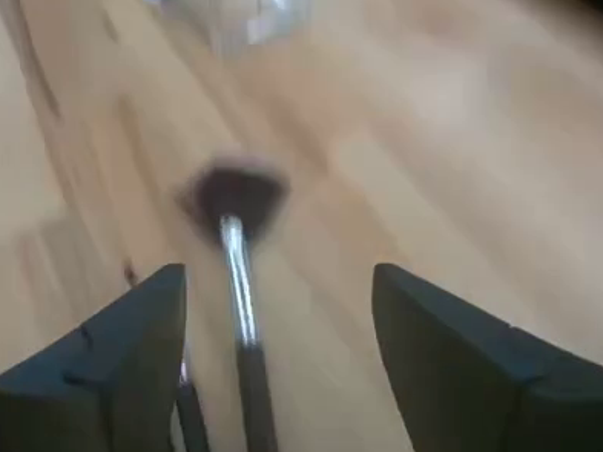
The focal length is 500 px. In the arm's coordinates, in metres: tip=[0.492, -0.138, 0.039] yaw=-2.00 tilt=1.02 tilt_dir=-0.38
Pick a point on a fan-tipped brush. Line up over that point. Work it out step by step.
Fan-tipped brush: at (238, 267)
Where the gripper would land: (283, 363)
Error right in the picture: about -0.013 m
Error up in the picture: about 0.031 m
Picture right, in the arm's axes = (cos(yaw), sin(yaw)) = (cos(-2.00), sin(-2.00)) = (-0.416, -0.909)
Picture up, in the arm's axes = (-sin(yaw), cos(yaw)) = (0.909, -0.416)
Move = error right * picture right + error up * picture up = -0.013 * (-0.416, -0.909) + 0.031 * (0.909, -0.416) = (0.034, -0.001) m
Target = tip + move = (0.492, -0.138) + (0.034, -0.001) = (0.526, -0.139) m
Distance to move = sqrt(0.034^2 + (-0.001)^2) = 0.034 m
Lined up to begin with (within 0.02 m)? 0.034 >= 0.02, so no
